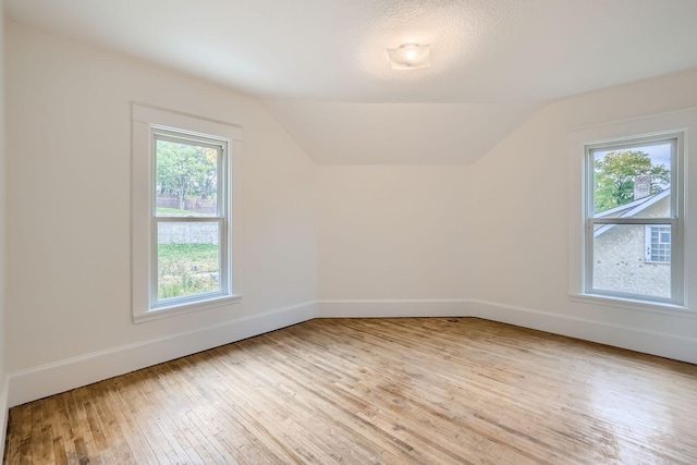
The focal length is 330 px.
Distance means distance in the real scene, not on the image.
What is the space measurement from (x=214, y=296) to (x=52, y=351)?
1.23 metres

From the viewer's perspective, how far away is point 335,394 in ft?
7.64

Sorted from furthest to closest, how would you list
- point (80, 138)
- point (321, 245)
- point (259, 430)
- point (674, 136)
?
1. point (321, 245)
2. point (674, 136)
3. point (80, 138)
4. point (259, 430)

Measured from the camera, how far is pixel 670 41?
7.63ft

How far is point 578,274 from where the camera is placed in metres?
3.47

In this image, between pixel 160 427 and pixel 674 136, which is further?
pixel 674 136

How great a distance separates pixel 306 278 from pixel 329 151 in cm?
160

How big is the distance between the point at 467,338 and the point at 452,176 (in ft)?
6.61

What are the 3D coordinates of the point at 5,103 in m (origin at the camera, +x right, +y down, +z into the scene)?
(-2.17, -0.82, 2.10)

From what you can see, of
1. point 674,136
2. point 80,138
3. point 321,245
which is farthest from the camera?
point 321,245

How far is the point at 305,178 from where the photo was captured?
4105 millimetres

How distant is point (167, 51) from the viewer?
250cm

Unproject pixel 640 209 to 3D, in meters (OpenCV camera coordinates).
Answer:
(2.80, -0.22, 3.17)

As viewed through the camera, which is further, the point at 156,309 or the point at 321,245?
the point at 321,245

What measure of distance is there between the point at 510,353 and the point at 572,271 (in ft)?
3.93

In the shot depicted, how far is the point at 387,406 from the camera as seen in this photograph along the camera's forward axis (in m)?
2.17

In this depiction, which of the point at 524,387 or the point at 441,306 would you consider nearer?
the point at 524,387

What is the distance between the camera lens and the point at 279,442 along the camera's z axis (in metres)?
1.82

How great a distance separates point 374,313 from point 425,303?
679 mm

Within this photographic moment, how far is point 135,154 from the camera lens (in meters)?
2.67

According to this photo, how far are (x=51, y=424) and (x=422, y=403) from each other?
2.27 metres

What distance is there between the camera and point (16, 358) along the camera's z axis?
2162mm

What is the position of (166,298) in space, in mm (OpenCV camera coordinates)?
(-1631, 594, 2963)
